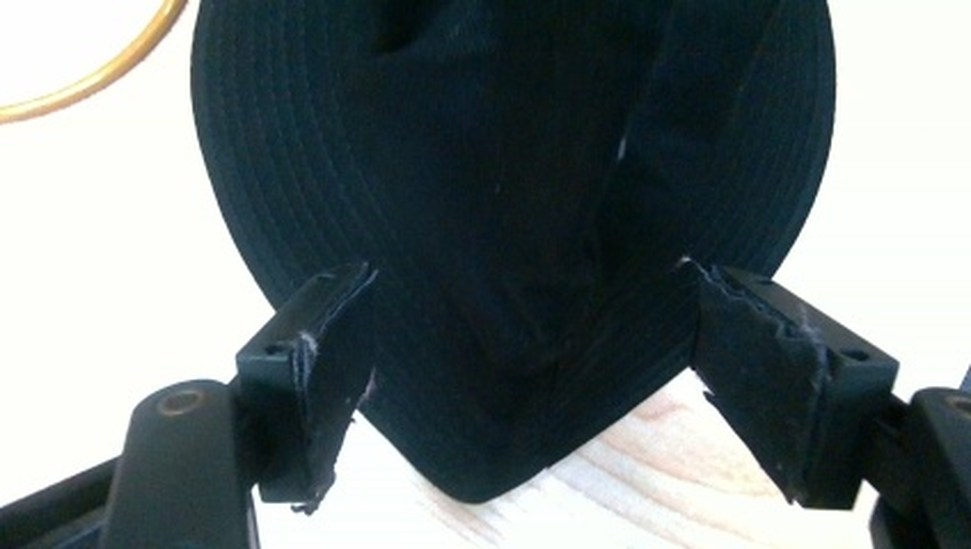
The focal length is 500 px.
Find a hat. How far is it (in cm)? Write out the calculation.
Pixel: (514, 149)
Endpoints: (241, 250), (786, 250)
Span in pixels = 786 − 241 = 545 px
Real span ≈ 20.8 cm
Depth = focal length × real span ÷ span in pixels = 500 × 20.8 ÷ 545 = 19.1 cm
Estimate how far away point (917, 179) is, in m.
0.212
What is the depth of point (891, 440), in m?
0.066
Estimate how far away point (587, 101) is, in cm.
18.4
